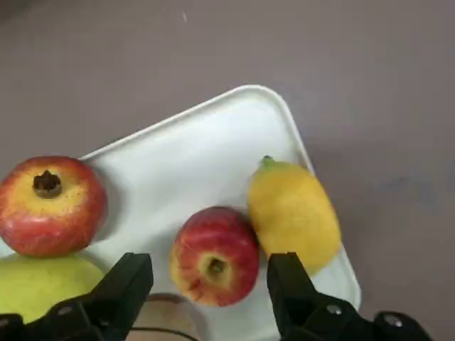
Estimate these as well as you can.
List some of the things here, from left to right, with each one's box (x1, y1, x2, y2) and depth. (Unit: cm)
- red apple: [0, 156, 107, 257]; 18.4 cm
- green fruit: [0, 255, 104, 323]; 18.6 cm
- white tray: [82, 85, 360, 341]; 24.1 cm
- beige round object: [126, 294, 200, 341]; 22.8 cm
- red apple: [169, 207, 259, 306]; 19.0 cm
- yellow lemon: [247, 156, 341, 275]; 17.9 cm

